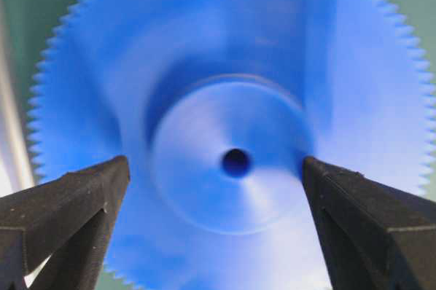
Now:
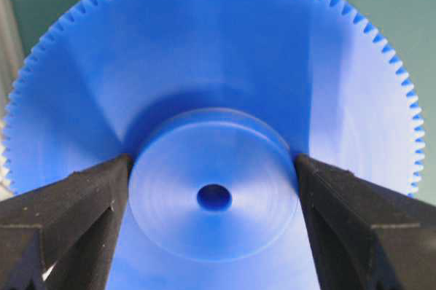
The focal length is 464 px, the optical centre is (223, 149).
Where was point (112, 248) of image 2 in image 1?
moved
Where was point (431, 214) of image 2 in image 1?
on the gripper
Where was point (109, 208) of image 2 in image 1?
on the gripper
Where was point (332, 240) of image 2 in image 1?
on the gripper
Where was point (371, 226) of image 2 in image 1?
on the gripper
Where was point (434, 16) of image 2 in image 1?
out of view
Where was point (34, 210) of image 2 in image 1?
on the gripper
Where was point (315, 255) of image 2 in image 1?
on the gripper
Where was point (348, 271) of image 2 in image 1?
on the gripper
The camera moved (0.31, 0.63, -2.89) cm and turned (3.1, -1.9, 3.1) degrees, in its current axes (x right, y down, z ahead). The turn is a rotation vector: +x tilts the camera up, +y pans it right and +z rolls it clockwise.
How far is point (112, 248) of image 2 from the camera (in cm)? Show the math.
Match in image 1: it moved, so can't triangulate
Estimated depth: about 15.1 cm
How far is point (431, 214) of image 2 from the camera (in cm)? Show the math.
Match in image 1: it moves with the camera, so can't triangulate
Estimated depth: about 10.0 cm
